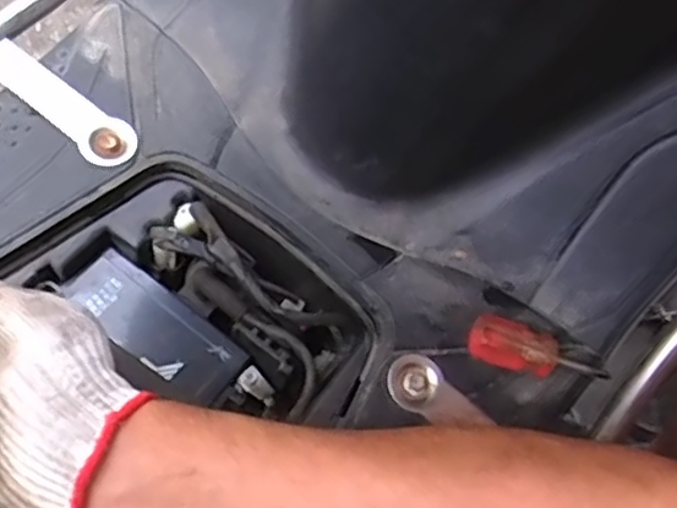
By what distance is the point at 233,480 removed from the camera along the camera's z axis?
0.304 metres

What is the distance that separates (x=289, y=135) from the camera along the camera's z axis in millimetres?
466

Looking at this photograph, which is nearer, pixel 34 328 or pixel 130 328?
pixel 34 328

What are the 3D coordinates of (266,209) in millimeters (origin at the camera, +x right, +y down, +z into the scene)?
(-45, -28, 454)

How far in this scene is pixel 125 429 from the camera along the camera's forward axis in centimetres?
30.6

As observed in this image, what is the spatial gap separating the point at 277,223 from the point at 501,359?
15.9 centimetres

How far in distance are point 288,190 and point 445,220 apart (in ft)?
0.331

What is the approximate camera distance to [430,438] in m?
0.325

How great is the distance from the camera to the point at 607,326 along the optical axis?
455 millimetres

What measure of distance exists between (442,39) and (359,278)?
171 mm

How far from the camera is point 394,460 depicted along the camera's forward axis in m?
0.311

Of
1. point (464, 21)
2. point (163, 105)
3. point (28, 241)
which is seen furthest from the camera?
point (163, 105)

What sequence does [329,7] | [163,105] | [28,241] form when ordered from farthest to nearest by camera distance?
[163,105] > [28,241] > [329,7]

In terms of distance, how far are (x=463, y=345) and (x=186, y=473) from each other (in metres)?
0.199

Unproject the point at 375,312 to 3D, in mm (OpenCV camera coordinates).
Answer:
(22, 35, 441)

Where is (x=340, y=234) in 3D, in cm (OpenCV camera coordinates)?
(0.2, -1.2, 45.4)

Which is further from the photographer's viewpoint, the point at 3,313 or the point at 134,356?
the point at 134,356

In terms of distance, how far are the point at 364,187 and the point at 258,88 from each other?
0.328 feet

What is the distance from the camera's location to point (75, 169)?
1.440 feet

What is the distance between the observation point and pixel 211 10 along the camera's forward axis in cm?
47.9

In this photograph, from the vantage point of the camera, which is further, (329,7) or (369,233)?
(369,233)

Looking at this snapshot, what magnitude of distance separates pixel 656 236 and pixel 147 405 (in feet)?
1.018

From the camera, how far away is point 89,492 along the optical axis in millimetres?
301
